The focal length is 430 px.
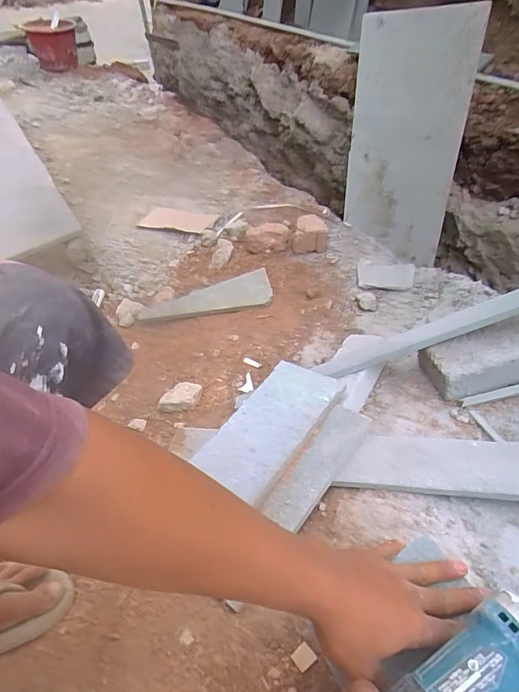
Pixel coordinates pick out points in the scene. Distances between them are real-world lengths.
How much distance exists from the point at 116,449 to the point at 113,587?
41.6 cm

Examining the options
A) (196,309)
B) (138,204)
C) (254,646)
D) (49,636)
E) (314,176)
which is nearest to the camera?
(254,646)

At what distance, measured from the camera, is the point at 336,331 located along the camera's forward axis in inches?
34.10

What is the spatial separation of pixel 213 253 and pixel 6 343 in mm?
814

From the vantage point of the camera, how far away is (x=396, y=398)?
67.9 centimetres

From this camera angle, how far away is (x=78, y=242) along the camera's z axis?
37.78 inches

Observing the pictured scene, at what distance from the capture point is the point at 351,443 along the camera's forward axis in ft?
1.95

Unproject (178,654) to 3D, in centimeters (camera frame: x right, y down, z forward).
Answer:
(-8.4, 32.2, 44.8)

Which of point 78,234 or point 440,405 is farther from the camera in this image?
point 78,234

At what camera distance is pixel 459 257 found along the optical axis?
1.65 metres

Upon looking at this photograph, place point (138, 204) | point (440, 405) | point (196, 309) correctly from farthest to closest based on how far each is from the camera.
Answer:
1. point (138, 204)
2. point (196, 309)
3. point (440, 405)

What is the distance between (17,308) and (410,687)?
397 millimetres

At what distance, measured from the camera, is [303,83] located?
204.9 centimetres

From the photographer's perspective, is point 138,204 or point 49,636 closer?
point 49,636

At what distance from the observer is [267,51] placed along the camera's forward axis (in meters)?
2.25

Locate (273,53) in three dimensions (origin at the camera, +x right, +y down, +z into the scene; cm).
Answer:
(7.4, -150.5, 222.7)

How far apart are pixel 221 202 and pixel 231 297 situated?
48.8 cm

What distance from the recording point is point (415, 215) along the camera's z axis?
1.64 meters

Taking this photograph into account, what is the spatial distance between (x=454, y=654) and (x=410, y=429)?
33.8cm

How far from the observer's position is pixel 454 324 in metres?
0.66

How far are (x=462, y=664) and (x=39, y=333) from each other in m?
0.39

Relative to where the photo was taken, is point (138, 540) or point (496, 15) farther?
point (496, 15)

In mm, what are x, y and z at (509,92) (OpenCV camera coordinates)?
(837, -846, 1433)
